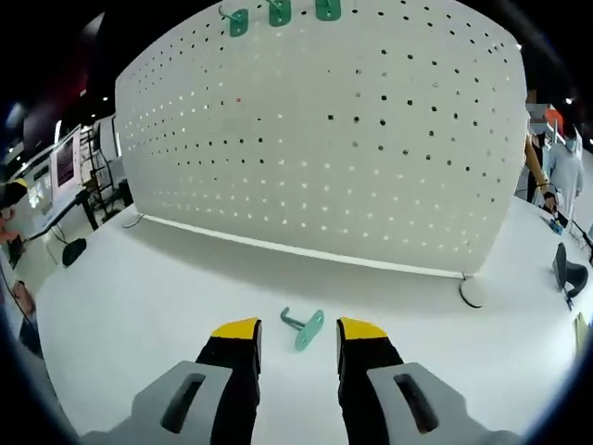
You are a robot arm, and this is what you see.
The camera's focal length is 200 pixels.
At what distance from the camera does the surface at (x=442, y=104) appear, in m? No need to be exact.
Approximately 0.12 metres
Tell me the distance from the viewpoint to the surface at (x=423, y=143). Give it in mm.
Approximately 150 millimetres
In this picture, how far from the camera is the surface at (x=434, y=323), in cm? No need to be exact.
Approximately 16 centimetres
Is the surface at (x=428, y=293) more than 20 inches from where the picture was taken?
No
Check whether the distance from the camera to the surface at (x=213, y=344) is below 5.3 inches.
Yes
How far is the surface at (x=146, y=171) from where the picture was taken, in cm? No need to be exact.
Approximately 29 centimetres
